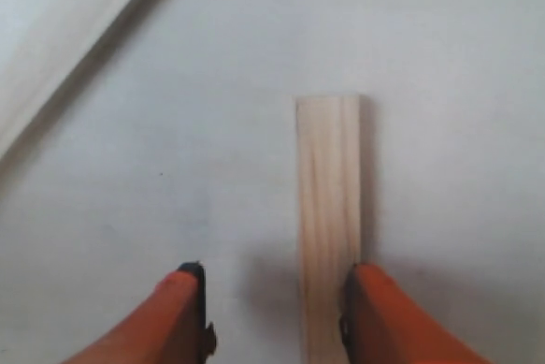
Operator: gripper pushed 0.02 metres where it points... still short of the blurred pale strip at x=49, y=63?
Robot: Yes.
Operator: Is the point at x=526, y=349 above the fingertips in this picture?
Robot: No.
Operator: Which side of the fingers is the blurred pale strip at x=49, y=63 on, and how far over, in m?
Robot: Left 0.065 metres.
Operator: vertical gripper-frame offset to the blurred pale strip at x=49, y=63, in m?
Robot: Up 0.055 metres.
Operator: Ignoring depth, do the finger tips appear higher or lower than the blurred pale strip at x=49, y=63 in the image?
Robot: Lower.
